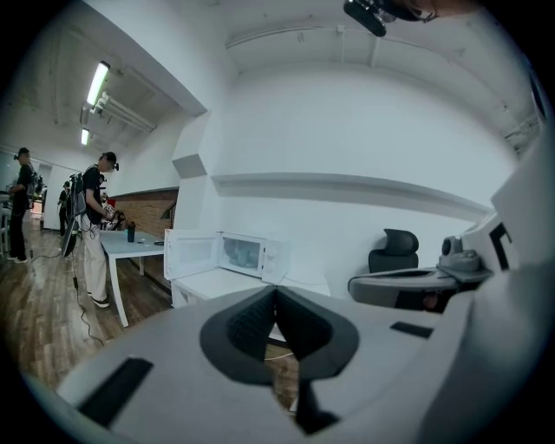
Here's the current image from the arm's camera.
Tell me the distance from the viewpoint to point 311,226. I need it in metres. Its depth is about 0.963 meters.
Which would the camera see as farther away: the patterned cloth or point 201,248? There isn't a patterned cloth in this view.
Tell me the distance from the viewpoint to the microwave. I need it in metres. Estimated at 0.831 meters.
